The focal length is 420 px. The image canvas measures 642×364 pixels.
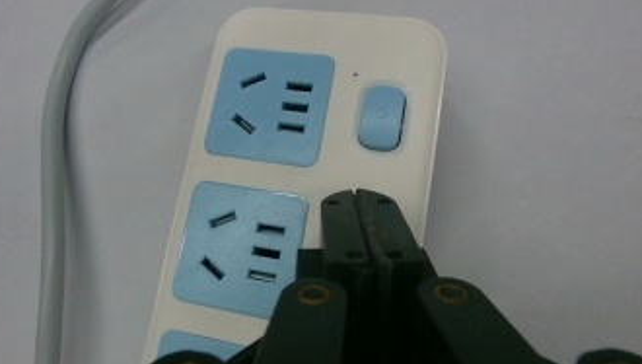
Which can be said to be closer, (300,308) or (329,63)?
(300,308)

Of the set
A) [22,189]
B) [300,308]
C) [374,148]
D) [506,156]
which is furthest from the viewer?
[22,189]

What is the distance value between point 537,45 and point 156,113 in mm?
139

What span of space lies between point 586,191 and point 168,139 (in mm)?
145

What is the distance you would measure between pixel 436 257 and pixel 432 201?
18mm

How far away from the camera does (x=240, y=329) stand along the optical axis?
0.111 m

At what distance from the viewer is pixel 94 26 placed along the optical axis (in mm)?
174

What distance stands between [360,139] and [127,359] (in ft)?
0.359

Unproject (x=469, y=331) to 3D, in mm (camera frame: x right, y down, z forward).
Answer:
(22, 22, 61)

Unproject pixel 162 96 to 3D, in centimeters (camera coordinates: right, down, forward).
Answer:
(-6.1, -3.3, 16.3)

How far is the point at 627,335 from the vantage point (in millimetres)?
121

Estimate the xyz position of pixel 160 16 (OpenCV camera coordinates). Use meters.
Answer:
(-0.065, -0.067, 0.172)

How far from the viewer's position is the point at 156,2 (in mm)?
174

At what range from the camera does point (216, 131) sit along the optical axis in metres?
0.124

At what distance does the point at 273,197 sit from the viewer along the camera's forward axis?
0.383ft

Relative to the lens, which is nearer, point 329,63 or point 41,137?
point 329,63

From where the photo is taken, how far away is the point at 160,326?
11.4 cm

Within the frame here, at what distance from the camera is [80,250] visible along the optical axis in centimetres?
15.4

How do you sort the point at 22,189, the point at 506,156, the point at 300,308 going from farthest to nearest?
the point at 22,189 > the point at 506,156 > the point at 300,308

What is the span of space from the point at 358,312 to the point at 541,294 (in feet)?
0.265

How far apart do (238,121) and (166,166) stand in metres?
0.047

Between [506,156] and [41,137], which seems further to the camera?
[41,137]

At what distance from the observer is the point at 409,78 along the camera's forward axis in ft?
0.389
